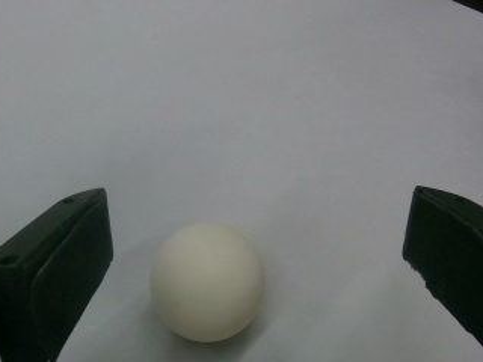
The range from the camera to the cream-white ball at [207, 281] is 10.1 cm.
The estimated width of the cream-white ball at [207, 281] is 3.8 cm.
